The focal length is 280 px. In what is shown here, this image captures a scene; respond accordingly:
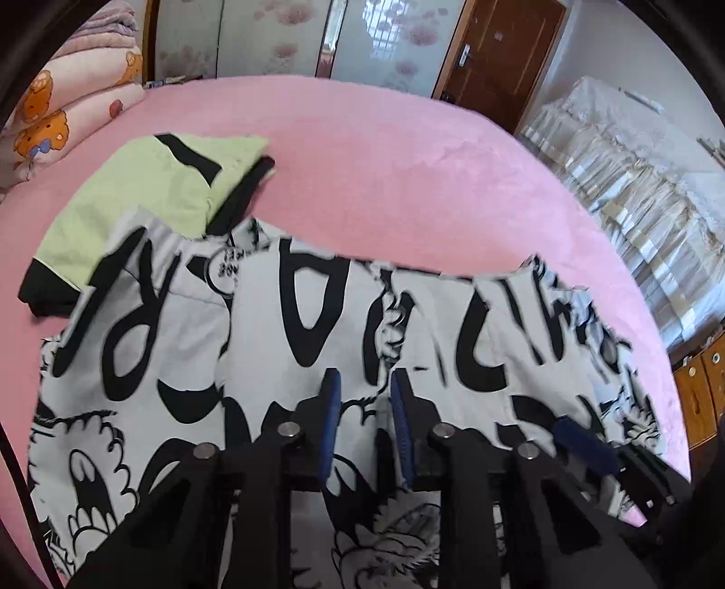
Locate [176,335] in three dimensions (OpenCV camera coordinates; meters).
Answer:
(-0.119, 0.019, 0.150)

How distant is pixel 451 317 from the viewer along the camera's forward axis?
195mm

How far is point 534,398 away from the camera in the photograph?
16.5 centimetres

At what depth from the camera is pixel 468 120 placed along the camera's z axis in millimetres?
835

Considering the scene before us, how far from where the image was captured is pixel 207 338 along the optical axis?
158 mm

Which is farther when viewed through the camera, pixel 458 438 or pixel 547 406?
pixel 547 406

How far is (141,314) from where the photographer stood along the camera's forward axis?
14.3cm

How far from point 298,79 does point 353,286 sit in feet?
3.727

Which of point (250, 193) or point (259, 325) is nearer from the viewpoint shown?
point (259, 325)

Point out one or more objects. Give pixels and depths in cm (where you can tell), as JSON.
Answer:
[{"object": "pink bed", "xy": [408, 181], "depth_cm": 38.5}, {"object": "brown door", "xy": [494, 59]}]

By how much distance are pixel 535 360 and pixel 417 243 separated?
174mm

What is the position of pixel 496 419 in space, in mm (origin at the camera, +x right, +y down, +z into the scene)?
(89, 73, 155)

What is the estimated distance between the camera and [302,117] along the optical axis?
1.651ft

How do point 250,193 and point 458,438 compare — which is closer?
point 458,438

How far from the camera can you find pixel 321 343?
0.553 feet

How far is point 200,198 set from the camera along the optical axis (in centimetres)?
21.8

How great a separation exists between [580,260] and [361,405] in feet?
1.548

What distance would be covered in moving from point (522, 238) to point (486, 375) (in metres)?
0.289
